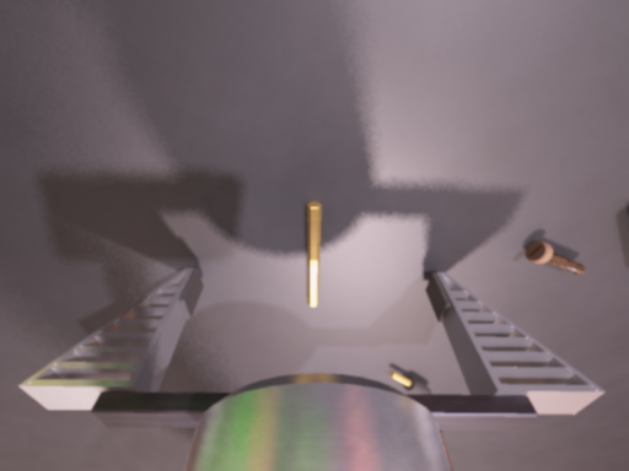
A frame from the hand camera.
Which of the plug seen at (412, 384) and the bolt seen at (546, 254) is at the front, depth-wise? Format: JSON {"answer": "bolt"}
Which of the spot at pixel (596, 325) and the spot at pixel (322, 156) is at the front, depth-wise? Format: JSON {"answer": "spot at pixel (322, 156)"}
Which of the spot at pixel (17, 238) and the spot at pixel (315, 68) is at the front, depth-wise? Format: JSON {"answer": "spot at pixel (315, 68)"}
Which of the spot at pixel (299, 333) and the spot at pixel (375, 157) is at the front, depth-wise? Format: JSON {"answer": "spot at pixel (375, 157)"}
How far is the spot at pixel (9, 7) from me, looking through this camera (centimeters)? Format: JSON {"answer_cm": 7.7}
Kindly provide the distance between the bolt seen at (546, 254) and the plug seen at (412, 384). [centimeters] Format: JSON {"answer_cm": 12.1}
